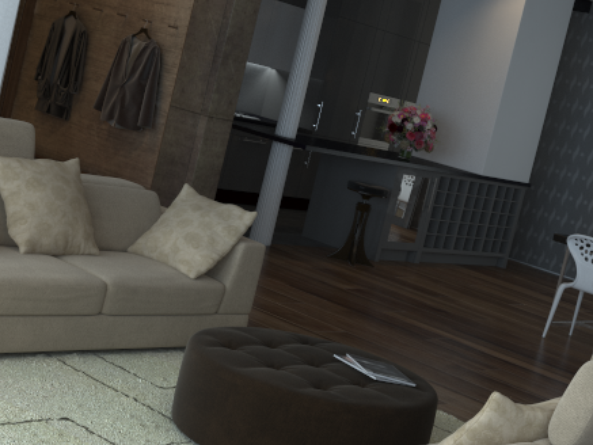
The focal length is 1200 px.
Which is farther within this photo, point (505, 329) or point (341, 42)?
point (341, 42)

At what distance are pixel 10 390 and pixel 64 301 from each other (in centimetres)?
62

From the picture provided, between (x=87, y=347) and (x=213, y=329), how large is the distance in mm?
736

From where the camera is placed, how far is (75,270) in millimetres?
5513

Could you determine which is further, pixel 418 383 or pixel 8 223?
pixel 8 223

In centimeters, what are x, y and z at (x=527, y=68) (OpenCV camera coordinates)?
(231, -154, 1188)

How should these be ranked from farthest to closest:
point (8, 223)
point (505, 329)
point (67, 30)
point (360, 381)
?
point (67, 30) > point (505, 329) > point (8, 223) > point (360, 381)

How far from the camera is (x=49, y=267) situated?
17.8ft

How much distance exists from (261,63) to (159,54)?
12.4 ft

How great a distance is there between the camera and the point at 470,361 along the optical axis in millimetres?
7467

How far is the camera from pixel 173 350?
598cm

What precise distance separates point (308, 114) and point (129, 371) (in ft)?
26.4

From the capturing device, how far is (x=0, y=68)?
1.02m

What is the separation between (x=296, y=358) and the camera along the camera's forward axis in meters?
4.95

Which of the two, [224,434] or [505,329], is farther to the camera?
[505,329]

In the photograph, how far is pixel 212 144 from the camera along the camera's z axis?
8905mm

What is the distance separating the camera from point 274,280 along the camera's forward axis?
8716mm

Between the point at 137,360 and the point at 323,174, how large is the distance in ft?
19.2

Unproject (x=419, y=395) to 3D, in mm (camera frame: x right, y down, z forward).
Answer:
(493, 688, 4797)

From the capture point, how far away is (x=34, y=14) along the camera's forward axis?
10.3 metres

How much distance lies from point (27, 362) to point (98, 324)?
1.37 ft

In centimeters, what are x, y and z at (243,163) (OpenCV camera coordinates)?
(-54, -61, 1254)

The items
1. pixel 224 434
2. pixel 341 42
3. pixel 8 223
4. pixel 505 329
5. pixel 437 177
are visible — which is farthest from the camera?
pixel 341 42
